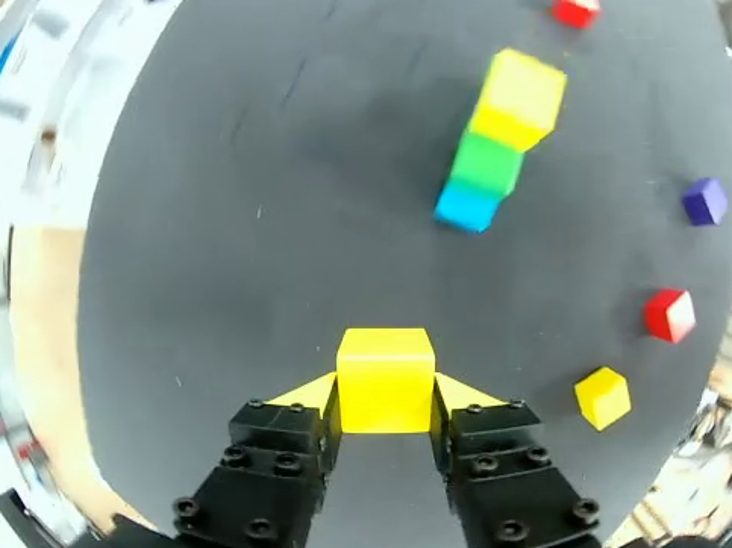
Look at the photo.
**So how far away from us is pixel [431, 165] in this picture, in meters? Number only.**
0.196

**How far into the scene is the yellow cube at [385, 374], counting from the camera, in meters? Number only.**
0.099

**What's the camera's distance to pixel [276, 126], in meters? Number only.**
0.211

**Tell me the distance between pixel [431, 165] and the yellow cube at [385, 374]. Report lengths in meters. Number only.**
0.146

